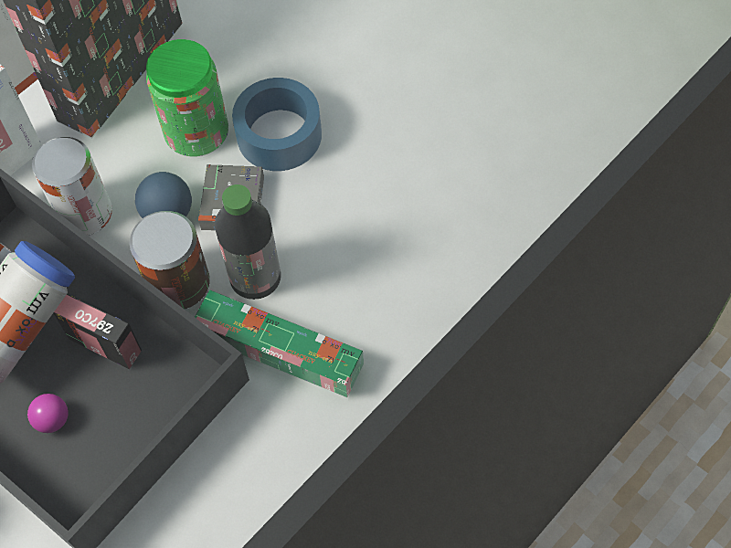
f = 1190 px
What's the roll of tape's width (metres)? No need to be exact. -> Roughly 0.1 m.
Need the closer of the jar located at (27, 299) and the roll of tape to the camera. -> The jar.
